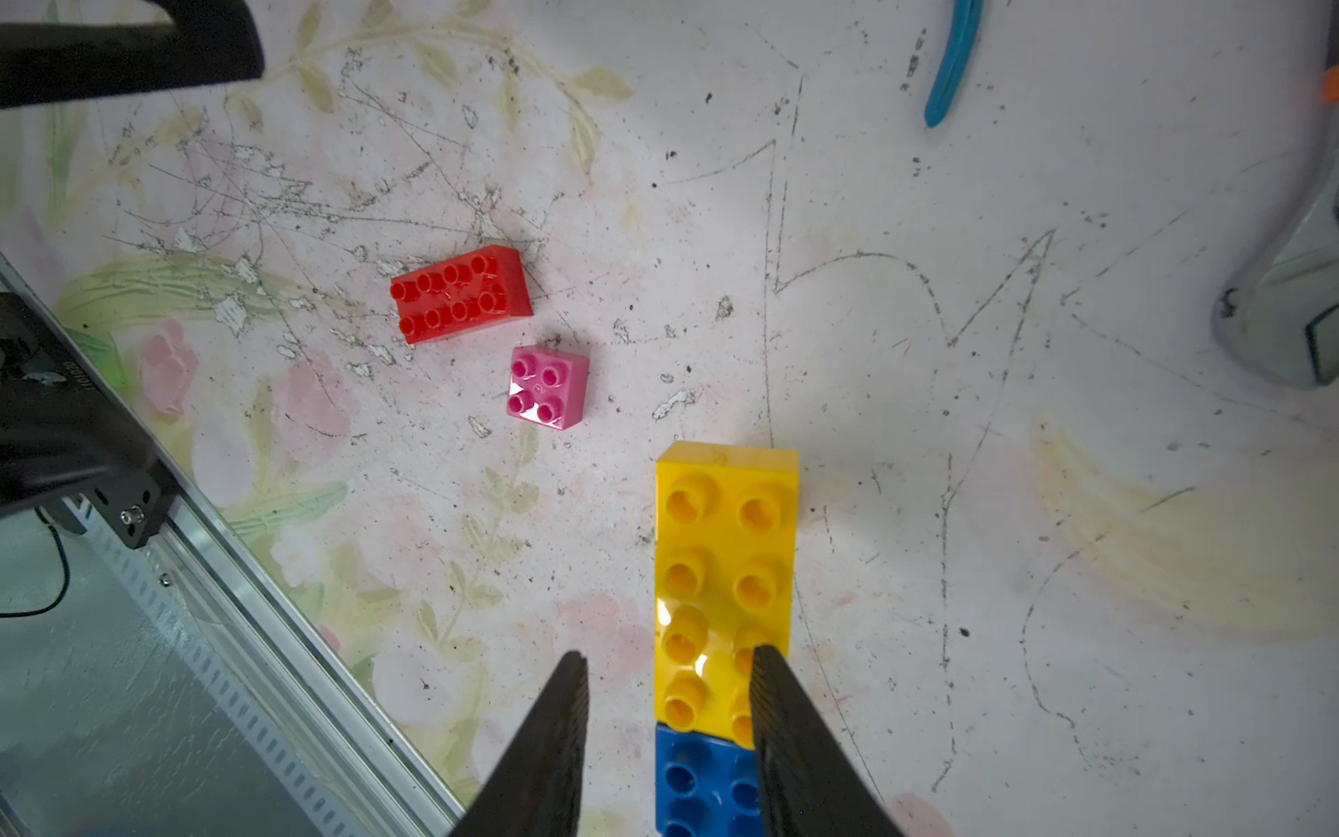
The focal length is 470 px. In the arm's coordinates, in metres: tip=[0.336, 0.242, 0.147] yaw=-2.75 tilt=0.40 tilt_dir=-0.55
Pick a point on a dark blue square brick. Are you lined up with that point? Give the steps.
Dark blue square brick: pixel (704, 768)
Spot straight below the gripper: (681, 632)
Error right in the image ≈ 0.005 m
Error up in the image ≈ -0.035 m
Image right, in the arm's axes = (cos(yaw), sin(yaw)) = (cos(-2.75), sin(-2.75)) = (-0.924, -0.382)
Image up, in the arm's axes = (-sin(yaw), cos(yaw)) = (0.382, -0.924)
Move = error right · image right + error up · image up = 0.005 · (-0.924, -0.382) + (-0.035) · (0.382, -0.924) = (-0.018, 0.030) m
Goal = tip + move = (0.336, 0.242) + (-0.018, 0.030) = (0.318, 0.272) m
Length of the move = √((-0.018)² + 0.030²) = 0.035 m
Lined up (within 0.02 m)? 0.035 ≥ 0.02, so no
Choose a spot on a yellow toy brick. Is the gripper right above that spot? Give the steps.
Yellow toy brick: pixel (727, 492)
Spot straight below the gripper: (681, 632)
Error right in the image ≈ 0.010 m
Error up in the image ≈ 0.033 m
Image right, in the arm's axes = (cos(yaw), sin(yaw)) = (cos(-2.75), sin(-2.75)) = (-0.924, -0.382)
Image up, in the arm's axes = (-sin(yaw), cos(yaw)) = (0.382, -0.924)
Move = error right · image right + error up · image up = 0.010 · (-0.924, -0.382) + 0.033 · (0.382, -0.924) = (0.003, -0.034) m
Goal = tip + move = (0.336, 0.242) + (0.003, -0.034) = (0.339, 0.208) m
Length of the move = √(0.003² + (-0.034)²) = 0.034 m
Lined up (within 0.02 m)? 0.034 ≥ 0.02, so no
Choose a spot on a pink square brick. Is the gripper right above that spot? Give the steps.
Pink square brick: pixel (546, 399)
Spot straight below the gripper: (681, 632)
Error right in the image ≈ -0.087 m
Error up in the image ≈ 0.036 m
Image right, in the arm's axes = (cos(yaw), sin(yaw)) = (cos(-2.75), sin(-2.75)) = (-0.924, -0.382)
Image up, in the arm's axes = (-sin(yaw), cos(yaw)) = (0.382, -0.924)
Move = error right · image right + error up · image up = -0.087 · (-0.924, -0.382) + 0.036 · (0.382, -0.924) = (0.094, 0.000) m
Goal = tip + move = (0.336, 0.242) + (0.094, 0.000) = (0.430, 0.242) m
Length of the move = √(0.094² + 0.000²) = 0.094 m
Lined up (within 0.02 m)? 0.094 ≥ 0.02, so no
